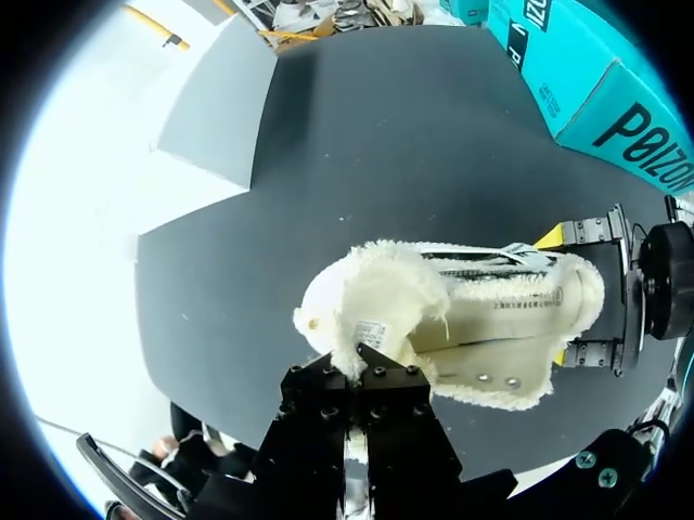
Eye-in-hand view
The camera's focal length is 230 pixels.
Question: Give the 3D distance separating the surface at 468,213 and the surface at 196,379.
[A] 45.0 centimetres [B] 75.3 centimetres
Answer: [A]

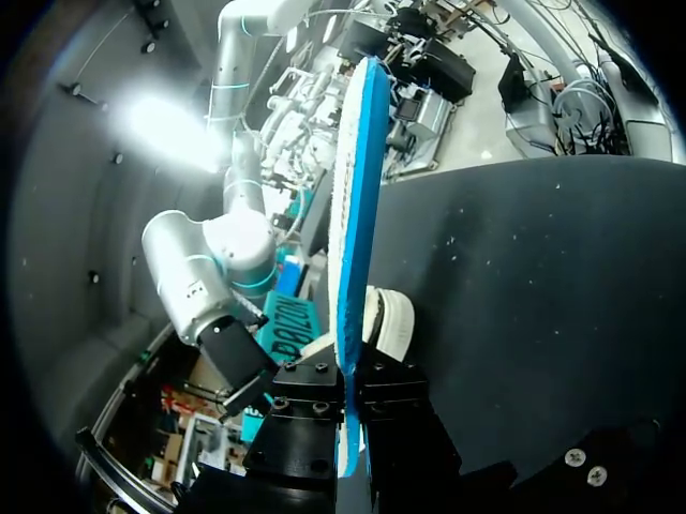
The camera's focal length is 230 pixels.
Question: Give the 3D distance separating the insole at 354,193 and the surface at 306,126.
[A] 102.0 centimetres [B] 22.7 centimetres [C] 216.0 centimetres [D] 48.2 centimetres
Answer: [C]

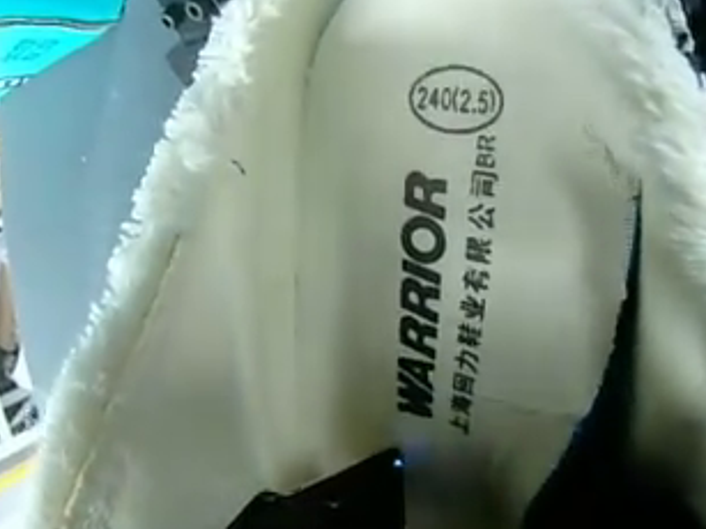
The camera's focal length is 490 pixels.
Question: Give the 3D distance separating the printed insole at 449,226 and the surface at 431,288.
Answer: 1.1 centimetres

